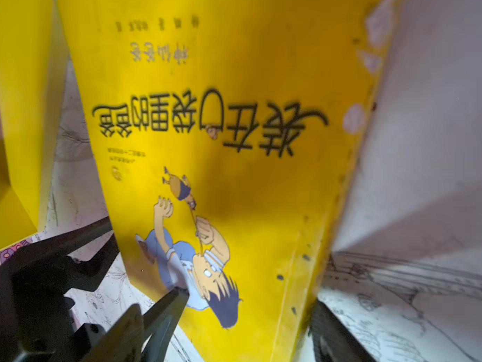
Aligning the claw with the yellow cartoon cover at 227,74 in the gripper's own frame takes 2 millimeters right and 83 millimeters up.
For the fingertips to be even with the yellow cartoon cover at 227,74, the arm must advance 18 millimeters.
